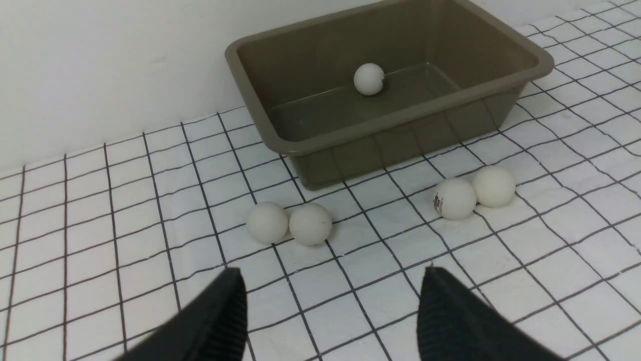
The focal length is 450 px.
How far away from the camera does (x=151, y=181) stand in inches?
20.45

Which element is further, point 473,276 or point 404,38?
point 404,38

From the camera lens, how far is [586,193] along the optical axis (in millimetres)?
460

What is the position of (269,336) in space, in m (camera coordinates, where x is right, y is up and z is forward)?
(-0.044, -0.123, 0.373)

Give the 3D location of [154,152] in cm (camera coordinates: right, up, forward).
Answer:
(-20.6, 4.2, 55.6)

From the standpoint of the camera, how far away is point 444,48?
1.938 feet

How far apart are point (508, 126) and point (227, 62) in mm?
338

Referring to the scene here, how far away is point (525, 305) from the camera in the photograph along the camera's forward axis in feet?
1.23

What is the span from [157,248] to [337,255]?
179mm

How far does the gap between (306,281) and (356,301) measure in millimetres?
49

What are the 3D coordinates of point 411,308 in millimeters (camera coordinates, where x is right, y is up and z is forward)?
(75, -102, 382)

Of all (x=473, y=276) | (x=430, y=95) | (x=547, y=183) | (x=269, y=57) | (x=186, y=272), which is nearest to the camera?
(x=473, y=276)

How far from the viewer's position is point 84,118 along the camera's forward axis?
54.4 centimetres

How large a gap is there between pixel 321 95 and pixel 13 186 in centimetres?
38.6

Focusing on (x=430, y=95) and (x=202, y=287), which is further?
(x=430, y=95)

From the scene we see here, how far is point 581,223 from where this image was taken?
0.43 metres

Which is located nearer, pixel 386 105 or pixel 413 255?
pixel 413 255

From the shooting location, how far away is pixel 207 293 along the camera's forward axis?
3.87 inches

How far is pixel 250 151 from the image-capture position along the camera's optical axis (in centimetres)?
54.4

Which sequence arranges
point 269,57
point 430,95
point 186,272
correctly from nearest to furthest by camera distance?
point 186,272
point 269,57
point 430,95

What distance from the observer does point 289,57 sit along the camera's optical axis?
1.815 ft

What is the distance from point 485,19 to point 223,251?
383mm

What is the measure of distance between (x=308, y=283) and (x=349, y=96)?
283 millimetres
